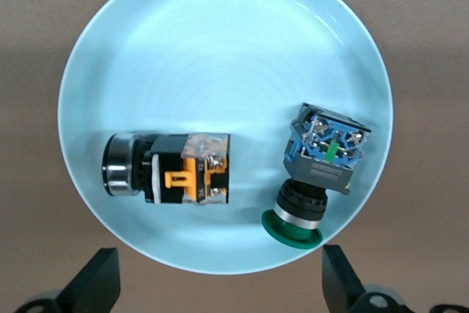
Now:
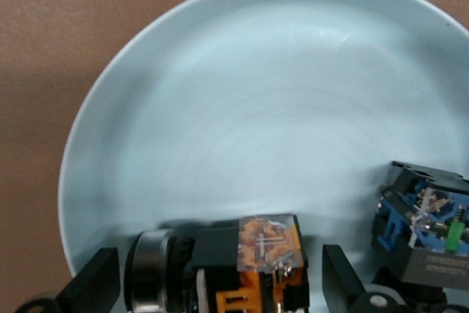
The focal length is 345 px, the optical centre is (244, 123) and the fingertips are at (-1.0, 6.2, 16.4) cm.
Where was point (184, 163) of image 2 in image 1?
[151, 89]
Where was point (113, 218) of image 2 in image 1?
[96, 125]
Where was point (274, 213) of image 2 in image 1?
[215, 132]
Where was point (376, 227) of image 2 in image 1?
[287, 149]
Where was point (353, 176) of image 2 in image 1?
[275, 111]
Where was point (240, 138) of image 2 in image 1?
[193, 73]
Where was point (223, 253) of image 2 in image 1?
[173, 147]
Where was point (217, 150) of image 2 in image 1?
[176, 81]
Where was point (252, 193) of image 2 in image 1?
[200, 116]
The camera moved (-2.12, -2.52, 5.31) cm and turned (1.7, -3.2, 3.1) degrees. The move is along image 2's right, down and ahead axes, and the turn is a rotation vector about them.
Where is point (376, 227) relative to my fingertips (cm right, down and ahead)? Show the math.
In image 1: (287, 149)
Lens distortion: small
Without the rotation = (287, 149) rotated by (-1.7, 3.2, -3.1) degrees = (308, 157)
Shift in y = 157 − 227 = -70 px
Pixels from centre = 157 − 123 = 34 px
Depth = (focal length × move down − pixels from centre × move ahead) / shift = (345 × (-2.52) − 34 × 5.31) / (-70) = (-869.4 − 180.54) / (-70) = -1049.94 / (-70) = 15.0 cm
Right of the camera = (x − centre x) × depth / focal length = (376 − 244) × 15.0 / 345 = 5.7 cm
Down from the camera = (y − centre y) × depth / focal length = (227 − 123) × 15.0 / 345 = 4.5 cm
Offset = (right, down, depth) − fingertips = (5.7, 4.5, 15.0) − (-1.0, 6.2, 16.4) = (6.7, -1.7, -1.4) cm
Between the fingers? no
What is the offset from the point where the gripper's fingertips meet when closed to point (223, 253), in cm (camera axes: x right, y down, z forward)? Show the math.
In image 1: (173, 147)
Lens distortion: small
Without the rotation = (173, 147) rotated by (-1.7, 3.2, -3.1) degrees = (194, 160)
Shift in y = 160 − 253 = -93 px
Pixels from centre = 160 − 123 = 37 px
Depth = (focal length × move down − pixels from centre × move ahead) / shift = (345 × (-2.52) − 37 × 5.31) / (-93) = (-869.4 − 196.47) / (-93) = -1065.87 / (-93) = 11.5 cm
Right of the camera = (x − centre x) × depth / focal length = (223 − 244) × 11.5 / 345 = -0.7 cm
Down from the camera = (y − centre y) × depth / focal length = (253 − 123) × 11.5 / 345 = 4.3 cm
Offset = (right, down, depth) − fingertips = (-0.7, 4.3, 11.5) − (-1.0, 6.2, 16.4) = (0.3, -1.9, -4.9) cm
Between the fingers? no
